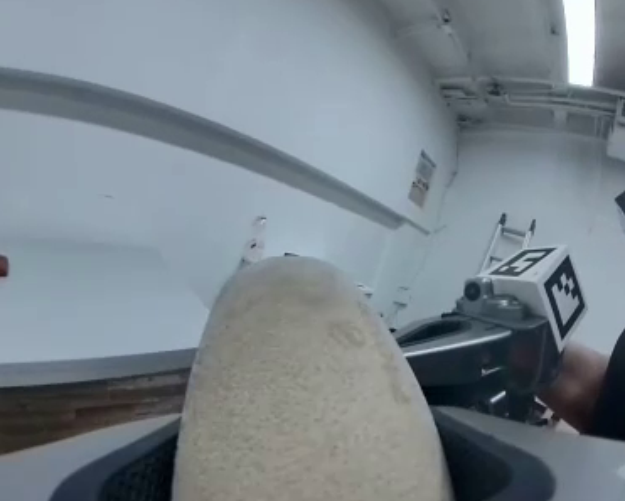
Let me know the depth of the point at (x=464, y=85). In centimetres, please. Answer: About 220.6 centimetres.
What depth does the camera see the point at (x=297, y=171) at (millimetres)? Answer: About 1783 millimetres.
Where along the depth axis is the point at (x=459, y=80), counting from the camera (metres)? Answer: About 2.158 metres.
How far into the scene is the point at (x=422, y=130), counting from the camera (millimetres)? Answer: About 2389 millimetres.
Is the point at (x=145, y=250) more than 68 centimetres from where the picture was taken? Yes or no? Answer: Yes.
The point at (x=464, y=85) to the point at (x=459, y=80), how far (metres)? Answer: About 0.097 metres.
